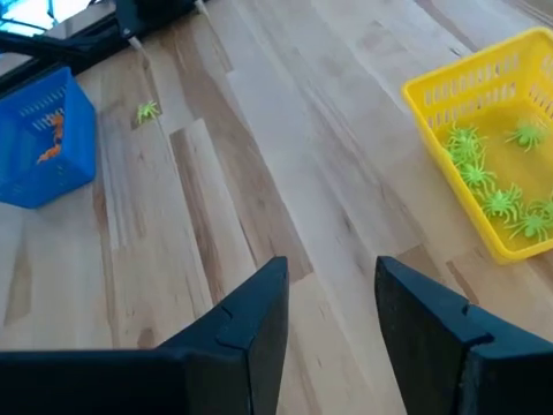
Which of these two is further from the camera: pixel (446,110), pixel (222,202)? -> pixel (222,202)
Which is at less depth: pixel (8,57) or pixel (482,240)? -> pixel (482,240)
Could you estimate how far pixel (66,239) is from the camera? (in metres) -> around 0.410 m
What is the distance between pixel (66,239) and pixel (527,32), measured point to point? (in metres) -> around 0.460 m
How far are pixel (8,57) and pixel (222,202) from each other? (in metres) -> around 0.564 m
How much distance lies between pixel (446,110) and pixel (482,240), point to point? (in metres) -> around 0.110 m
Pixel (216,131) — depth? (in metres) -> around 0.409 m
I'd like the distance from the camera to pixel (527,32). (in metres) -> around 0.257 m
